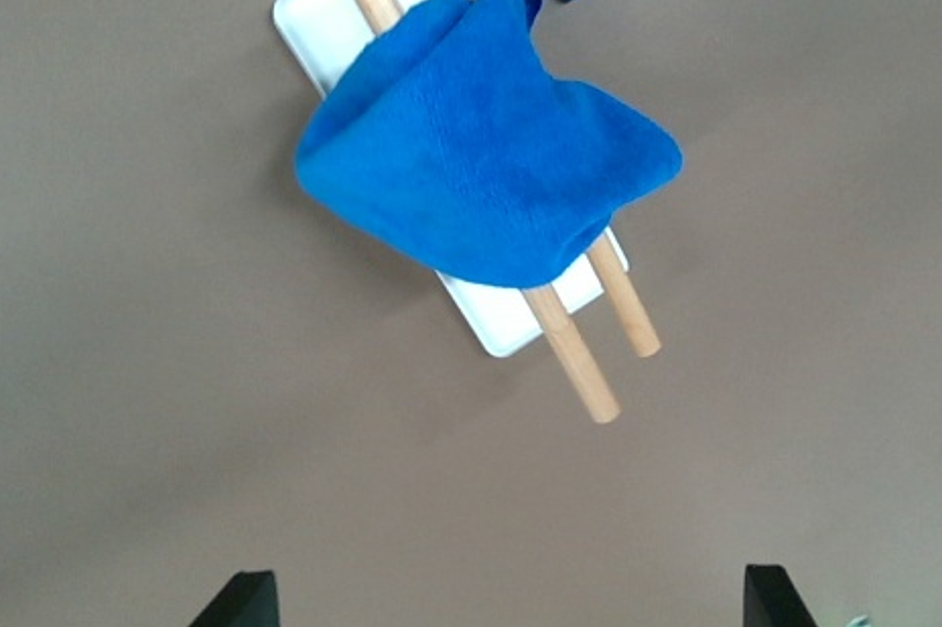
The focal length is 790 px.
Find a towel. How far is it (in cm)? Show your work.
Pixel: (484, 165)
Opposite edges: (378, 38), (572, 260)
Size in pixels = √((572 − 378)² + (260 − 38)²) = 295 px
Actual size ≈ 12.2 cm
Depth = focal length × actual size ÷ size in pixels = 790 × 12.2 ÷ 295 = 32.7 cm
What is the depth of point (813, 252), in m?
0.561
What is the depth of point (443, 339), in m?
0.485
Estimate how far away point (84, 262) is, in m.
0.408
